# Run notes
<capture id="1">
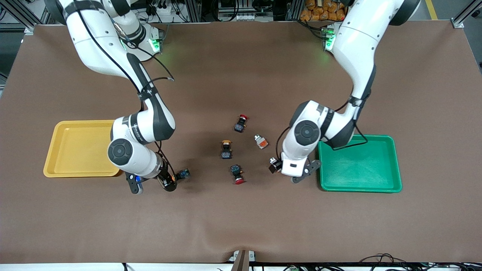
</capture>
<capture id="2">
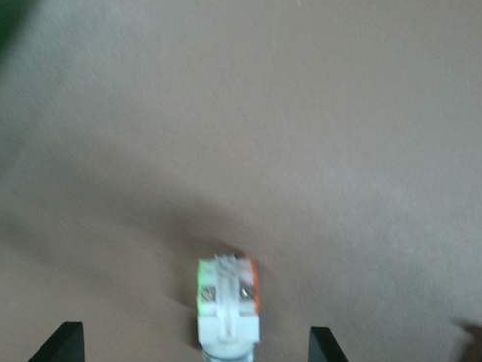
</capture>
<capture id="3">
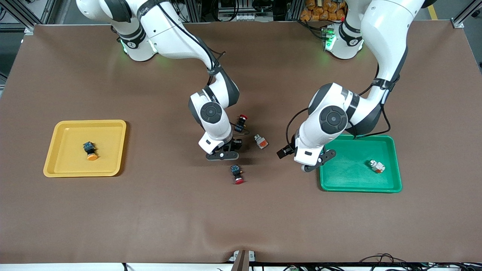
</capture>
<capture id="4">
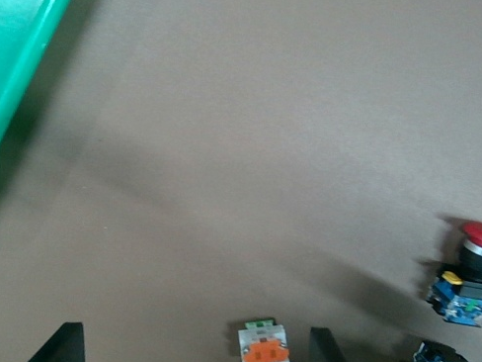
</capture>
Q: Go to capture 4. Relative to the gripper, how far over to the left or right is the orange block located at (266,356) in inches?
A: 1.8 inches right.
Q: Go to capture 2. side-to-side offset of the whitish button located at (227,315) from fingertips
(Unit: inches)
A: 0.5 inches right.
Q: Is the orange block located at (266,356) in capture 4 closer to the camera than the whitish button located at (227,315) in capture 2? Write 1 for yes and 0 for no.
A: 0
